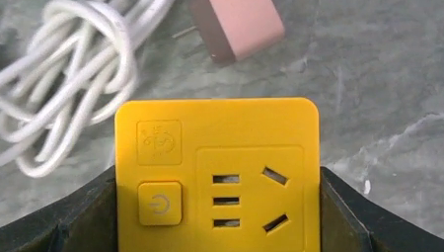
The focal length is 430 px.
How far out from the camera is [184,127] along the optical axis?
0.396 feet

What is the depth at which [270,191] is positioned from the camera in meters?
0.120

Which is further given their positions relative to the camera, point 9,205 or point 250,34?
point 9,205

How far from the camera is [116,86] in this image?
0.244m

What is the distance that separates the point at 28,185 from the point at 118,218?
0.598 feet

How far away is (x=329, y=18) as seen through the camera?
25.7cm

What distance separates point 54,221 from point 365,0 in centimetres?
22.4

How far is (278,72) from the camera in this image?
261 millimetres

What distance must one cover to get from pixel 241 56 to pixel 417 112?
4.35 inches

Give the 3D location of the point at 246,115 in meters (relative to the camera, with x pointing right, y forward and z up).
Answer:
(0.007, 0.120, 0.003)

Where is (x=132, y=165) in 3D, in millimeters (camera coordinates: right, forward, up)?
(-25, 121, -11)

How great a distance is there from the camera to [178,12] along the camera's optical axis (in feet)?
0.884

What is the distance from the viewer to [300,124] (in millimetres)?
120

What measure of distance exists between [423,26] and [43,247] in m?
0.243

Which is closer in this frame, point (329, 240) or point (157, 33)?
point (329, 240)

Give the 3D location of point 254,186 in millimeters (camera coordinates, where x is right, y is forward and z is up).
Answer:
(9, 120, -17)

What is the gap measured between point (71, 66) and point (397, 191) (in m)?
0.203

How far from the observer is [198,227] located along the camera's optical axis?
121mm

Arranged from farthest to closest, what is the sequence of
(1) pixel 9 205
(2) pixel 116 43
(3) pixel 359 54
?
(1) pixel 9 205
(3) pixel 359 54
(2) pixel 116 43

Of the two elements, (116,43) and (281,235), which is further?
(116,43)

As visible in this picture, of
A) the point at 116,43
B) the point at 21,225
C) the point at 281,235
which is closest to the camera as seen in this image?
the point at 21,225

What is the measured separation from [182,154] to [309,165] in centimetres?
3.6

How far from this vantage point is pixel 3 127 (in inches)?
10.25
